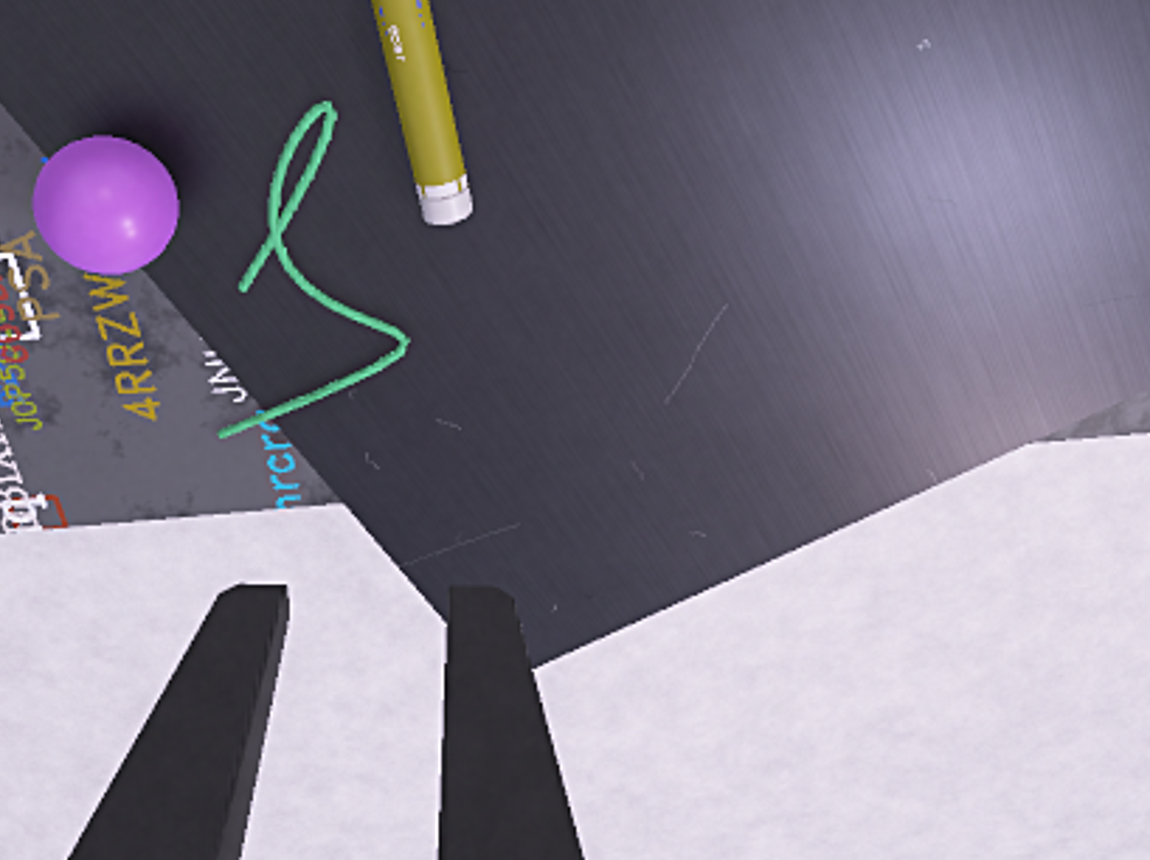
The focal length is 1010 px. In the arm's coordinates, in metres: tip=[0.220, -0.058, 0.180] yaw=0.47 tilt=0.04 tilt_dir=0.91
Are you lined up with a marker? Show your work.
Marker: at (417, 74)
Going straight down, the gripper lands at: (414, 84)
Offset right in the picture: about 0.001 m
Offset up in the picture: about 0.003 m
Picture right, in the arm's axes = (cos(yaw), sin(yaw)) = (cos(0.47), sin(0.47)) = (0.892, 0.453)
Picture up, in the arm's axes = (-sin(yaw), cos(yaw)) = (-0.453, 0.892)
Move = offset right * picture right + offset up * picture up = 0.001 * (0.892, 0.453) + 0.003 * (-0.453, 0.892) = (0.000, 0.003) m
Target = tip + move = (0.220, -0.058) + (0.000, 0.003) = (0.220, -0.055) m
Length of the move = sqrt(0.000^2 + 0.003^2) = 0.003 m
Lined up (within 0.02 m)? 0.003 < 0.02, so yes
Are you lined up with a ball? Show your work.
Ball: at (105, 206)
Going straight down, the gripper lands at: (414, 84)
Offset right in the picture: about -0.084 m
Offset up in the picture: about -0.029 m
Picture right, in the arm's axes = (cos(yaw), sin(yaw)) = (cos(0.47), sin(0.47)) = (0.892, 0.453)
Picture up, in the arm's axes = (-sin(yaw), cos(yaw)) = (-0.453, 0.892)
Move = offset right * picture right + offset up * picture up = -0.084 * (0.892, 0.453) + (-0.029) * (-0.453, 0.892) = (-0.062, -0.064) m
Target = tip + move = (0.220, -0.058) + (-0.062, -0.064) = (0.158, -0.122) m
Length of the move = sqrt((-0.062)^2 + (-0.064)^2) = 0.089 m
Lined up (within 0.02 m)? 0.089 >= 0.02, so no
